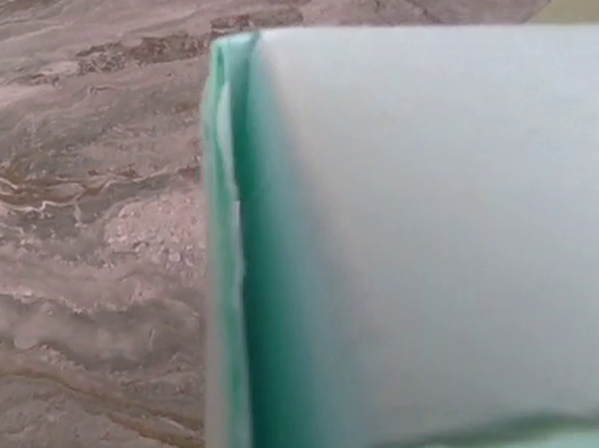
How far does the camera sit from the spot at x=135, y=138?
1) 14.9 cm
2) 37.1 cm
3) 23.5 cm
3) 23.5 cm
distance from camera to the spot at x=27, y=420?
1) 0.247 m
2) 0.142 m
2) 0.142 m
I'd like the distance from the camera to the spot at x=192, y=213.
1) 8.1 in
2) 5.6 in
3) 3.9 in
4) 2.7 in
1) 8.1 in
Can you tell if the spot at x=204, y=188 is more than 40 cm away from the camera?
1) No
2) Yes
1) No
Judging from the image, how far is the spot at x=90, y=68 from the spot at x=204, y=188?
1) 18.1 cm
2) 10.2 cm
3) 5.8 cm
2) 10.2 cm
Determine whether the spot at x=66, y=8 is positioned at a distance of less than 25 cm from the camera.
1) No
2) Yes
1) No
